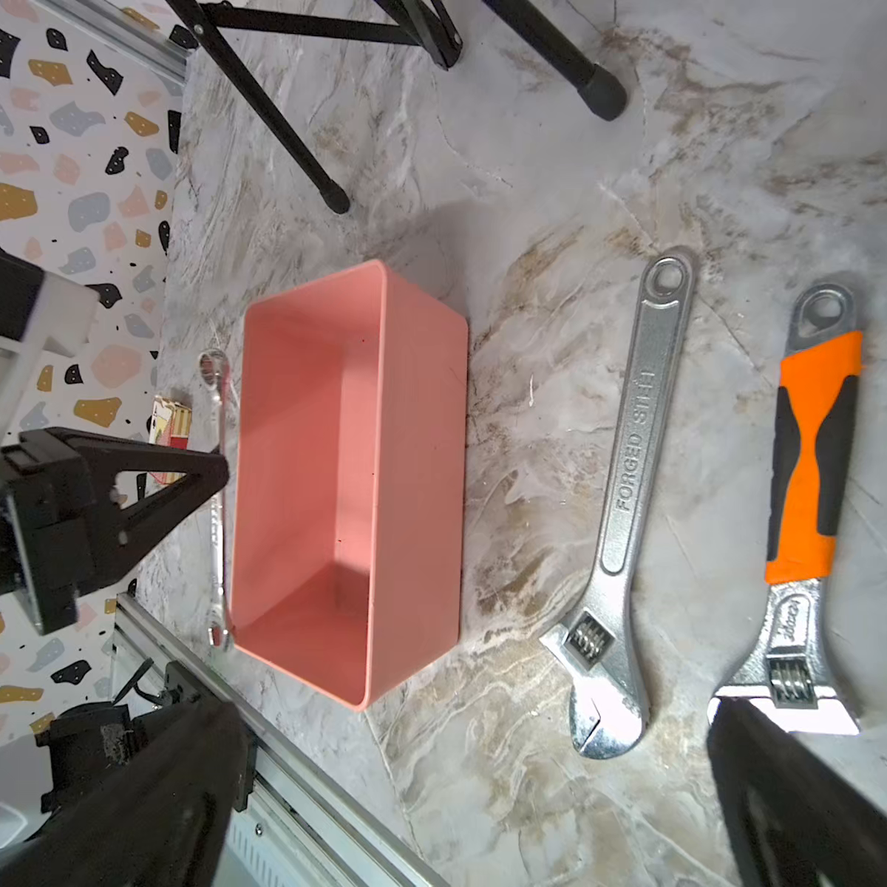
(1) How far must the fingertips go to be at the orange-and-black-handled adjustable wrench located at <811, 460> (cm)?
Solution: about 18.2 centimeters
